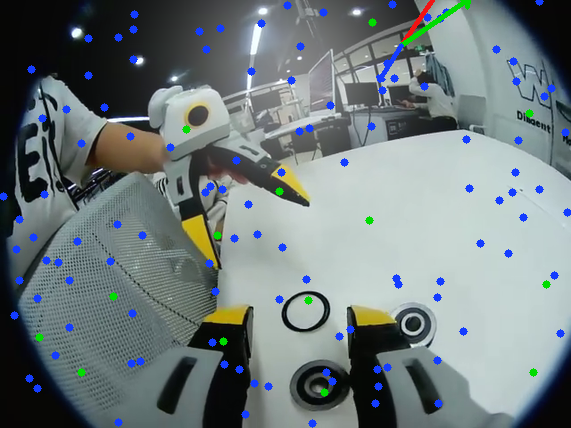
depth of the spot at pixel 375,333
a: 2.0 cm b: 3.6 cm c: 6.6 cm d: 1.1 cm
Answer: c: 6.6 cm
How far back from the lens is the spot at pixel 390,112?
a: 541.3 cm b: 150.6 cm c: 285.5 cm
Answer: b: 150.6 cm
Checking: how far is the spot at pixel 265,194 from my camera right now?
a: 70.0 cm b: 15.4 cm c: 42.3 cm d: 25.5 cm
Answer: c: 42.3 cm
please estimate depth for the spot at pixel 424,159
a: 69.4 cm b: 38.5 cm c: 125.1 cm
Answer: b: 38.5 cm
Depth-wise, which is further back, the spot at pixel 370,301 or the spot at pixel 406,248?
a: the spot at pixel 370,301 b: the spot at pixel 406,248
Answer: b: the spot at pixel 406,248
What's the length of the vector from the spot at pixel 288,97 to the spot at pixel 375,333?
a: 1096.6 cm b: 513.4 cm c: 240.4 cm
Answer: b: 513.4 cm
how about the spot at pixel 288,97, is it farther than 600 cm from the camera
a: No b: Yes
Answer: a: No
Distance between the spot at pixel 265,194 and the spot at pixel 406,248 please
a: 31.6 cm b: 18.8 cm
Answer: a: 31.6 cm
